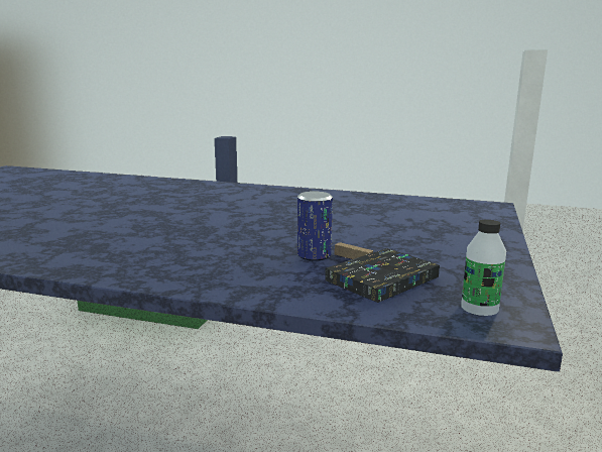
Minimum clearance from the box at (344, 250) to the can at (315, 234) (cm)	0.7
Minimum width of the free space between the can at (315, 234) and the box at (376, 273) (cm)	7.3
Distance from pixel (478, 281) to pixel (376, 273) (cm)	17.1
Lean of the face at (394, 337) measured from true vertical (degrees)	0
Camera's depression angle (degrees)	16
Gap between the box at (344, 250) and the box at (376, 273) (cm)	0.8
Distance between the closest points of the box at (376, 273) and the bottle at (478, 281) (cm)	8.6
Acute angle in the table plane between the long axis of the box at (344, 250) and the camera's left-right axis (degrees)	39
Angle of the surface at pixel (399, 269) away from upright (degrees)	90
